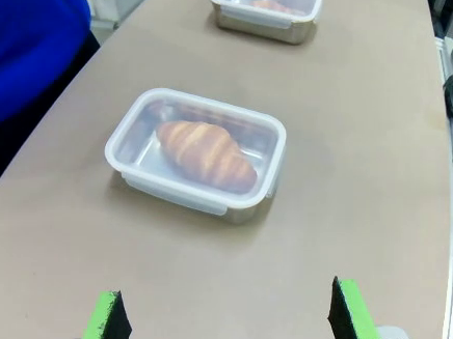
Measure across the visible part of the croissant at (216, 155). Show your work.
True size ≈ 12.0 cm
Opposite edges: (159, 141), (251, 165)
Apparent size = sqrt((251 - 159)^2 + (165 - 141)^2) = 95 px
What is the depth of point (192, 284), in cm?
39.4
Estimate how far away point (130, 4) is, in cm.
218.5
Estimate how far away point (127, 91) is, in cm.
55.0
